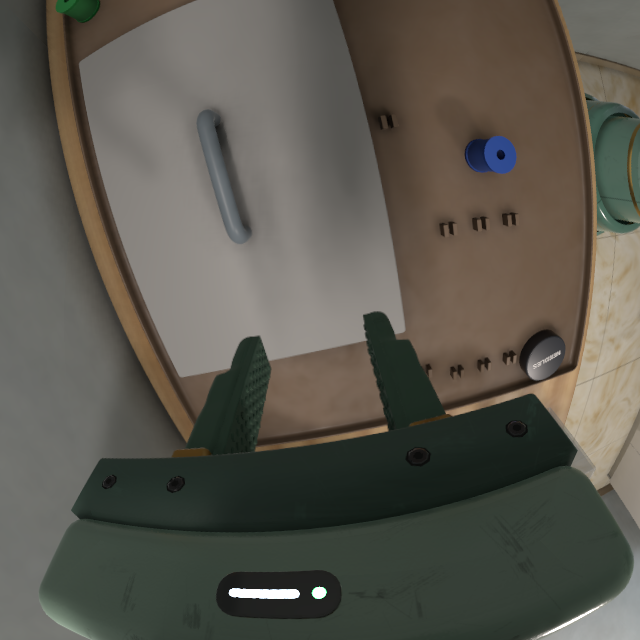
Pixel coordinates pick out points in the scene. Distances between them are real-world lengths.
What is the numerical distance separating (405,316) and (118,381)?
272 millimetres

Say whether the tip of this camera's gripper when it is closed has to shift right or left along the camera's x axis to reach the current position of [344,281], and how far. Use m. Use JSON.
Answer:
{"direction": "right", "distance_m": 0.021}

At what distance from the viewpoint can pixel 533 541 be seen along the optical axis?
32mm

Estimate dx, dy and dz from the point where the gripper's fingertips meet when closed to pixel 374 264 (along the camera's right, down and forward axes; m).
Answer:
(0.044, -0.053, 0.093)

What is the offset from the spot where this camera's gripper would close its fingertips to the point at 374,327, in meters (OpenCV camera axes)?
(0.025, -0.008, -0.020)

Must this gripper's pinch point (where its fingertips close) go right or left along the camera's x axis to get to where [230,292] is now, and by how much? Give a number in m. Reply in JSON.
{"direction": "left", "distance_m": 0.069}

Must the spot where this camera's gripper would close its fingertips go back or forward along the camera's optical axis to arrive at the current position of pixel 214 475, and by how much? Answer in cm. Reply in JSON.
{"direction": "back", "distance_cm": 9.2}

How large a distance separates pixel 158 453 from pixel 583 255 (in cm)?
48.3

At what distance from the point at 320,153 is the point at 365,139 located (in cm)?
3.4

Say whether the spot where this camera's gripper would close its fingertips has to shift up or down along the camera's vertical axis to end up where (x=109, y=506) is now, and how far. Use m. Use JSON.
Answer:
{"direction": "down", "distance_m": 0.031}

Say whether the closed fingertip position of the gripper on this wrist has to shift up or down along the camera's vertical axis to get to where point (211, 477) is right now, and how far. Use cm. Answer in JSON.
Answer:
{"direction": "down", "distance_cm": 2.2}

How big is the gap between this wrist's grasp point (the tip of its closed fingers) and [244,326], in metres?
0.130

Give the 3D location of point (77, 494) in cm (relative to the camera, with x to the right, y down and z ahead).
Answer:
(-18.3, 13.1, 17.2)

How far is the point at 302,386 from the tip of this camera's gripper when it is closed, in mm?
164

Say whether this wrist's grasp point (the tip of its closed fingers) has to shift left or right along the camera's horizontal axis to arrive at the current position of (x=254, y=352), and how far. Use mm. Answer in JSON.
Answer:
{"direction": "left", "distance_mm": 26}

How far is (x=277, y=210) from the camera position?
0.745 ft

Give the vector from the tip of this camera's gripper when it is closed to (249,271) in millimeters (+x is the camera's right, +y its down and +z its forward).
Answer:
(-52, -48, 94)

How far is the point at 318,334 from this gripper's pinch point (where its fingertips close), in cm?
11.8

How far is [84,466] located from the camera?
190mm

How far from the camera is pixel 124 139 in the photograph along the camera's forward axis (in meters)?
0.197
